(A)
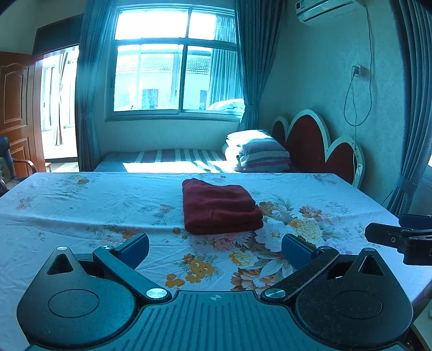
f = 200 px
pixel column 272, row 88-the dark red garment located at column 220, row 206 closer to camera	dark red garment located at column 220, row 206
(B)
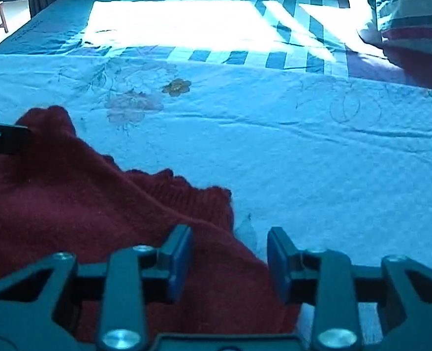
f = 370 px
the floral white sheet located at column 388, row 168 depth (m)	0.26
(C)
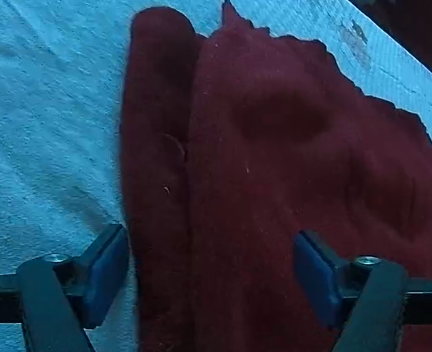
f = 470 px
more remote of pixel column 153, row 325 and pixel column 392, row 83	pixel column 392, row 83
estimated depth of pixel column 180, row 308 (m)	0.14
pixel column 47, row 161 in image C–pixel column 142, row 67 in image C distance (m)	0.06
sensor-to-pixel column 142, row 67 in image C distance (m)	0.19
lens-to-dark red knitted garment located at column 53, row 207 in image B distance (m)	0.16
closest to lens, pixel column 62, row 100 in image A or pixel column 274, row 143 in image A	pixel column 274, row 143 in image A
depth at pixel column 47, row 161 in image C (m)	0.15
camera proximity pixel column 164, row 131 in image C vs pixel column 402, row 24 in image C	pixel column 164, row 131 in image C
